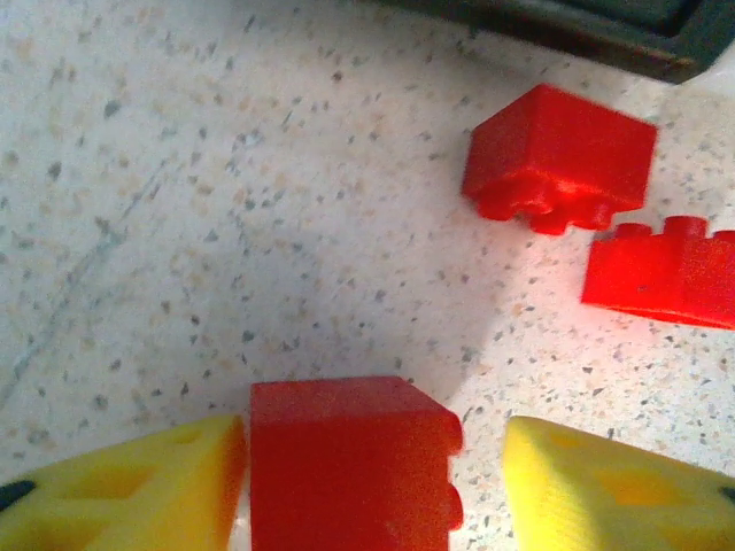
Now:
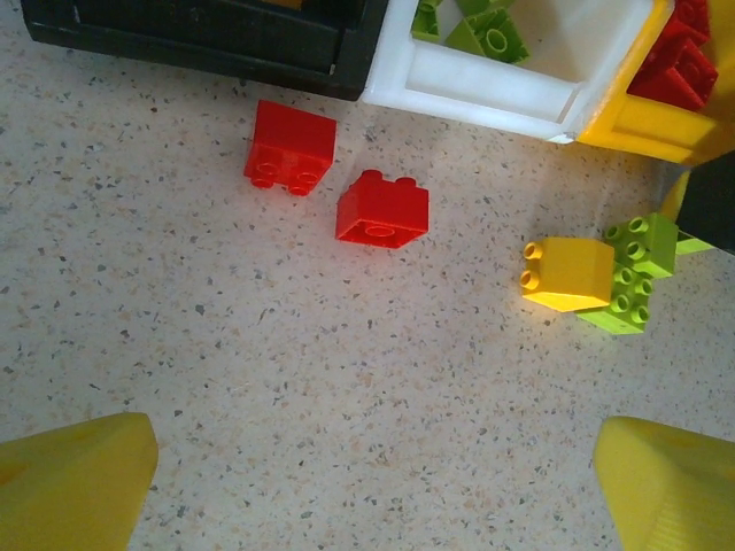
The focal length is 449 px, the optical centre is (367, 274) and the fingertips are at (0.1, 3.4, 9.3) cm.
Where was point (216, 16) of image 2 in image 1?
out of view
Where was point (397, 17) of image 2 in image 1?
out of view
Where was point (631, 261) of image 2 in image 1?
out of view
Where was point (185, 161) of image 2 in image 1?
[377, 166]
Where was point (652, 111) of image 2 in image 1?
out of view
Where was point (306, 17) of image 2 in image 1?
out of view
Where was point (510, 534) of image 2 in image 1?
out of view
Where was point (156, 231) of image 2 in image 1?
[328, 280]
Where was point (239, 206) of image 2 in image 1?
[450, 244]
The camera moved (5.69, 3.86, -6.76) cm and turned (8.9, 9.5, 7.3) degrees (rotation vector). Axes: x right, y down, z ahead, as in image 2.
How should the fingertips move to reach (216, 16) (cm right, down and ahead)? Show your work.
Same point in image 1: out of view, so can't triangulate
Depth by eye ≈ 16.0 cm
Right of the camera ≈ -5.5 cm
Down from the camera ≈ -9.3 cm
Offset = (right, down, depth) - fingertips = (-5.5, -9.3, 16.0) - (0.1, 3.4, 9.3) = (-5.6, -12.7, 6.7) cm
Between the fingers? no
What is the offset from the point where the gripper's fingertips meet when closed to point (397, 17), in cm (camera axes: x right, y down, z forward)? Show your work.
Same point in image 1: out of view, so can't triangulate
Depth by eye ≈ 17.3 cm
Right of the camera = (x - centre x) · depth / focal length = (397 - 367) · 17.3 / 449 = 1.2 cm
Down from the camera = (y - centre y) · depth / focal length = (17 - 274) · 17.3 / 449 = -9.9 cm
Offset = (right, down, depth) - fingertips = (1.2, -9.9, 17.3) - (0.1, 3.4, 9.3) = (1.1, -13.3, 8.0) cm
Between the fingers? no
